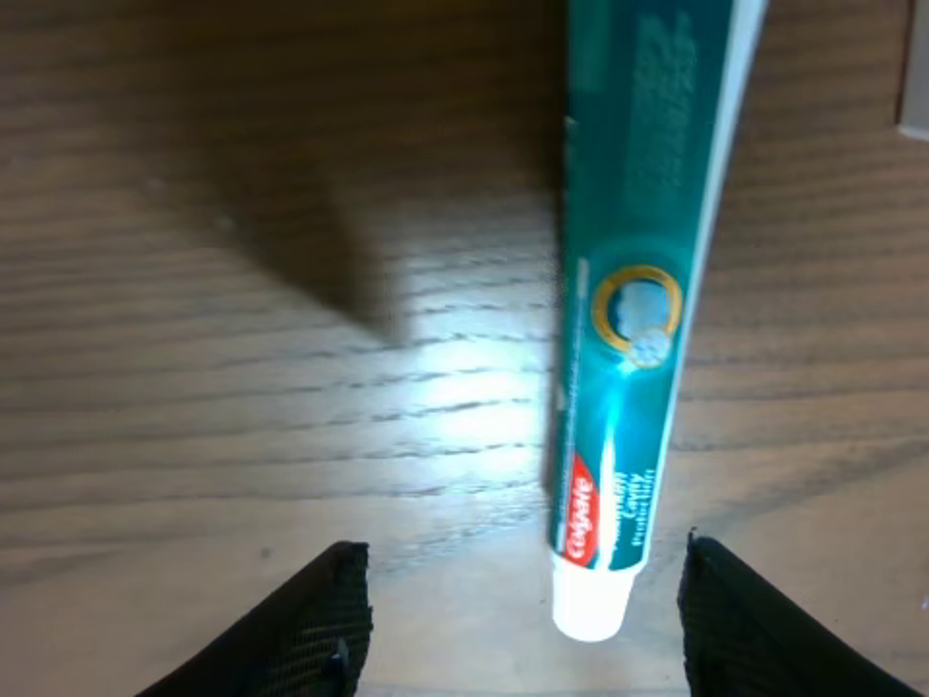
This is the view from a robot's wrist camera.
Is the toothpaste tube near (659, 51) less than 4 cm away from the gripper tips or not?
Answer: No.
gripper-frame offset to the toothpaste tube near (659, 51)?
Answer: Right 2.2 cm, up 7.1 cm, forward 2.7 cm.
